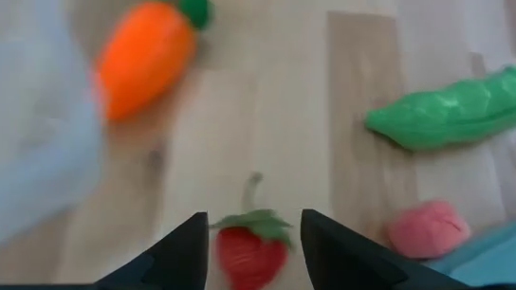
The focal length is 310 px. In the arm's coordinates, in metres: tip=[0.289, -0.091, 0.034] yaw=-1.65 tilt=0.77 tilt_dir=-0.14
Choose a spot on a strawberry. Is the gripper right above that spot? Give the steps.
Strawberry: at (252, 238)
Where the gripper would land: (246, 236)
Gap right in the image: about 0.002 m
Gap up in the image: about -0.001 m
Image right, in the arm's axes = (cos(yaw), sin(yaw)) = (cos(-1.65), sin(-1.65)) = (-0.079, -0.997)
Image up, in the arm's axes = (-sin(yaw), cos(yaw)) = (0.997, -0.079)
Move = gap right * image right + gap up * image up = 0.002 * (-0.079, -0.997) + (-0.001) * (0.997, -0.079) = (-0.001, -0.002) m
New position = tip + move = (0.289, -0.091) + (-0.001, -0.002) = (0.288, -0.093) m
Length of the move = sqrt((-0.001)^2 + (-0.002)^2) = 0.002 m
Lined up (within 0.02 m)? 0.002 < 0.02, so yes
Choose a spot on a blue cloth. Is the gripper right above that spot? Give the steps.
Blue cloth: at (484, 262)
Where the gripper would land: (246, 236)
Gap right in the image: about 0.102 m
Gap up in the image: about -0.011 m
Image right, in the arm's axes = (cos(yaw), sin(yaw)) = (cos(-1.65), sin(-1.65)) = (-0.079, -0.997)
Image up, in the arm's axes = (-sin(yaw), cos(yaw)) = (0.997, -0.079)
Move = gap right * image right + gap up * image up = 0.102 * (-0.079, -0.997) + (-0.011) * (0.997, -0.079) = (-0.019, -0.101) m
New position = tip + move = (0.289, -0.091) + (-0.019, -0.101) = (0.270, -0.192) m
Length of the move = sqrt((-0.019)^2 + (-0.101)^2) = 0.103 m
Lined up (within 0.02 m)? 0.103 >= 0.02, so no
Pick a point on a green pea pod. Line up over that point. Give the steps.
Green pea pod: at (459, 114)
Where the gripper would land: (246, 236)
Gap right in the image: about 0.106 m
Gap up in the image: about 0.059 m
Image right, in the arm's axes = (cos(yaw), sin(yaw)) = (cos(-1.65), sin(-1.65)) = (-0.079, -0.997)
Image up, in the arm's axes = (-sin(yaw), cos(yaw)) = (0.997, -0.079)
Move = gap right * image right + gap up * image up = 0.106 * (-0.079, -0.997) + 0.059 * (0.997, -0.079) = (0.050, -0.110) m
New position = tip + move = (0.289, -0.091) + (0.050, -0.110) = (0.339, -0.201) m
Length of the move = sqrt(0.050^2 + (-0.110)^2) = 0.121 m
Lined up before the move (within 0.02 m)? 0.121 >= 0.02, so no
